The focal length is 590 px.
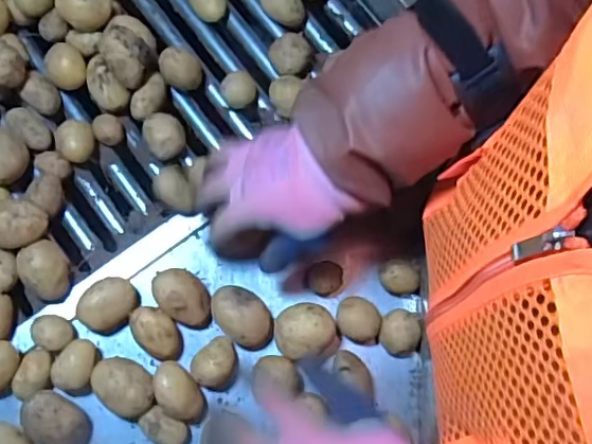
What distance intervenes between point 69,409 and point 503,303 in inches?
13.98

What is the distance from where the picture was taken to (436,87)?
0.382 m

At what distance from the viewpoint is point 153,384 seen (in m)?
0.481

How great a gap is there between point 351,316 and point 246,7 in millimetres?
333

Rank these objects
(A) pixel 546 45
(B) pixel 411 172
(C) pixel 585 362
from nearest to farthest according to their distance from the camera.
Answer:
(C) pixel 585 362
(A) pixel 546 45
(B) pixel 411 172

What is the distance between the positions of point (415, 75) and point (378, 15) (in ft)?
0.843

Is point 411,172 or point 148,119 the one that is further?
point 148,119

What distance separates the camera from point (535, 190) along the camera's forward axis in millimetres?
268

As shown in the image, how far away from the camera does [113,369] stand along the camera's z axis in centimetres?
47.7

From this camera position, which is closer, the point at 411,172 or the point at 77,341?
the point at 411,172

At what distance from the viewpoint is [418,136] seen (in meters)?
0.388

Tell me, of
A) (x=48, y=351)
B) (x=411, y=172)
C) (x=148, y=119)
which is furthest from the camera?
(x=148, y=119)

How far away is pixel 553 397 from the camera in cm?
24.7

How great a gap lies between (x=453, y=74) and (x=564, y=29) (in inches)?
2.48

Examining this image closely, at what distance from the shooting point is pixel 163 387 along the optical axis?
18.69 inches

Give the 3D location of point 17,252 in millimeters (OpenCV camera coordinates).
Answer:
(-244, 27, 495)

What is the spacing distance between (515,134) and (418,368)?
0.950 feet

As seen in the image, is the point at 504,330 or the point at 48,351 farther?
the point at 48,351

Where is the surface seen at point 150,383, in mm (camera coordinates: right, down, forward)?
(-122, 136, 482)

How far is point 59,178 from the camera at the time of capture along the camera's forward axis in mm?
525

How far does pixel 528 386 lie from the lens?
267mm

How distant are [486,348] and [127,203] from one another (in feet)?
1.203

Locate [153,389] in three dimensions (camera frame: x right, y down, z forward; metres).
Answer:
(-0.120, 0.140, 0.479)
